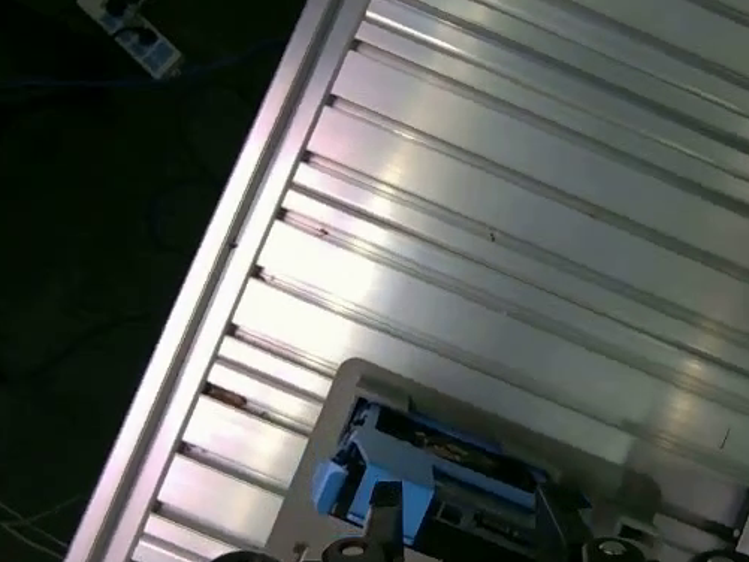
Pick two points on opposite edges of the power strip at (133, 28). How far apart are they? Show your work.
Real size: about 7.5 cm
Opposite edges: (118, 44), (144, 18)
Apparent size = sqrt((144 - 118)^2 + (44 - 18)^2) = 37 px
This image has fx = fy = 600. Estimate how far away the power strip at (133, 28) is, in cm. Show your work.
Distance from the camera = focal length * real size / apparent size = 600 * 7.5 / 37 = 121.6 cm
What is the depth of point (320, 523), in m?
0.360
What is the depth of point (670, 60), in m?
0.388
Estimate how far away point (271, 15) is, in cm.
121.0
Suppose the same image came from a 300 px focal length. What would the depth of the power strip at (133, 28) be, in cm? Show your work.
Distance from the camera = focal length * real size / apparent size = 300 * 7.5 / 37 = 60.8 cm
